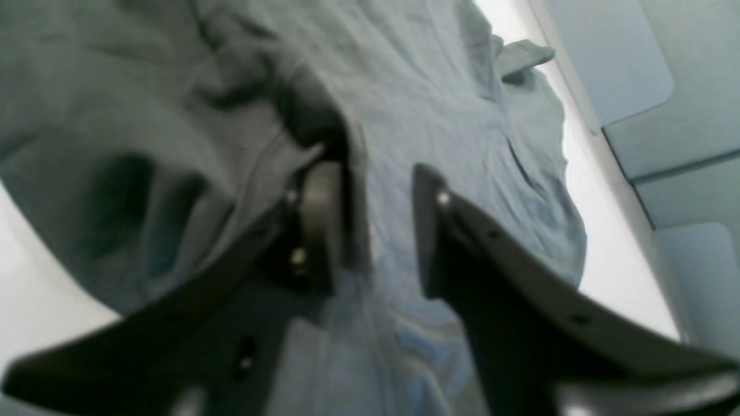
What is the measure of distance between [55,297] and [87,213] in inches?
1.22

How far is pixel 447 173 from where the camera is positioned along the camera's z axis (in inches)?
8.93

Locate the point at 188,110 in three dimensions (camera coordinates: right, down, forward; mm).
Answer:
(-70, -38, 121)

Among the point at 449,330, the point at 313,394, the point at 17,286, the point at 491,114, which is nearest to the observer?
the point at 17,286

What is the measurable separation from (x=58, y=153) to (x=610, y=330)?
147mm

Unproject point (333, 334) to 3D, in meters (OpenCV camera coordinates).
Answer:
(-0.017, 0.058, 0.146)

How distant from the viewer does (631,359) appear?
4.6 centimetres

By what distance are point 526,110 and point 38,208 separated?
37.2cm

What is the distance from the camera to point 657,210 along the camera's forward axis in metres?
0.513

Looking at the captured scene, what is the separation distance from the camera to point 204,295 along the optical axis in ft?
0.203

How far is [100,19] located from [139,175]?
0.199ft

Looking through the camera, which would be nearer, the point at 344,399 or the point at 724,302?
the point at 344,399

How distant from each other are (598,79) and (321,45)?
18.70 inches

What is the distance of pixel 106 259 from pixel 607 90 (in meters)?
0.602

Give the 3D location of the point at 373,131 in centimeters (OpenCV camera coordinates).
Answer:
(0.2, -4.7, 19.3)

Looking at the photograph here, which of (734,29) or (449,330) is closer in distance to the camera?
(449,330)

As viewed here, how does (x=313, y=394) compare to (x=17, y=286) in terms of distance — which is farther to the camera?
(x=313, y=394)

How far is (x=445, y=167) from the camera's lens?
0.744 feet

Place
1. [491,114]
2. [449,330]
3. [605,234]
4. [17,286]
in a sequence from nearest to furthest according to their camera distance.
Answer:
1. [17,286]
2. [449,330]
3. [491,114]
4. [605,234]

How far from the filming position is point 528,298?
2.38 inches

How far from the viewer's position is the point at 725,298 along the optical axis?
0.515 metres

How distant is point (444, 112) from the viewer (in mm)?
242

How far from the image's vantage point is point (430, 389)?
16.5 cm
